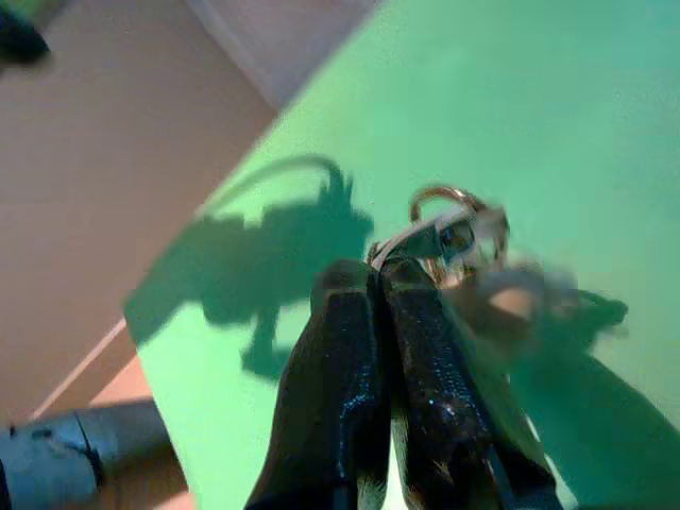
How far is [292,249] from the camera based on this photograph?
0.254 meters

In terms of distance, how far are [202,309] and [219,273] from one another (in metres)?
0.025

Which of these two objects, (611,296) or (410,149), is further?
(410,149)

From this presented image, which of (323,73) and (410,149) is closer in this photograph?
(410,149)

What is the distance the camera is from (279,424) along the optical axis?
62 mm

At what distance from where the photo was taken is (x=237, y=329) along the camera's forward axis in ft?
0.809

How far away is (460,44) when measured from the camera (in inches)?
10.06

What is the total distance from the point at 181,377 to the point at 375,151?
174mm

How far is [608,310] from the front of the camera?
14.9 centimetres

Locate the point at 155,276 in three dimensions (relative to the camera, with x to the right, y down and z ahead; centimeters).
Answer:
(-13.7, 2.0, 32.0)

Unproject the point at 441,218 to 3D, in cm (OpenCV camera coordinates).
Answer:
(2.7, -0.9, 11.6)

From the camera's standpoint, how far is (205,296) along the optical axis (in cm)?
27.8

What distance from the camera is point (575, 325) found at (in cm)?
15.1

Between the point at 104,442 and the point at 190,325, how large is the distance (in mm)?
152

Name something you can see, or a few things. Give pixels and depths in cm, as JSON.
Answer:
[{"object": "keys", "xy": [458, 235], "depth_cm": 11.8}]

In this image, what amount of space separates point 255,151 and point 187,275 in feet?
0.337

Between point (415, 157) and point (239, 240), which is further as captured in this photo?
point (239, 240)

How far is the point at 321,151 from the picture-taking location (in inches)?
10.98
